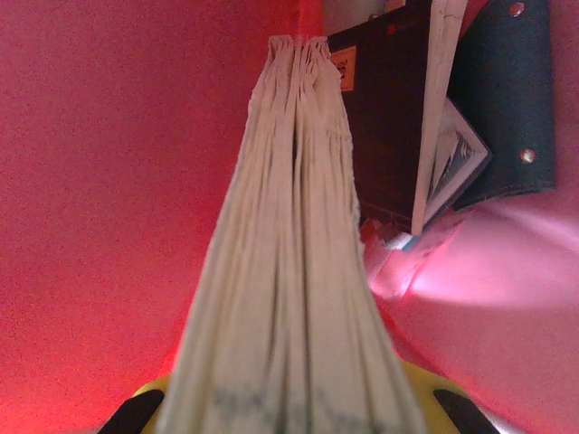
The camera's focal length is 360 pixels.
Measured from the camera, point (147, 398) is 2.4 inches away.
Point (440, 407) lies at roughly 2.3 inches from the camera.
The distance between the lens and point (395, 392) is 2.4 inches.
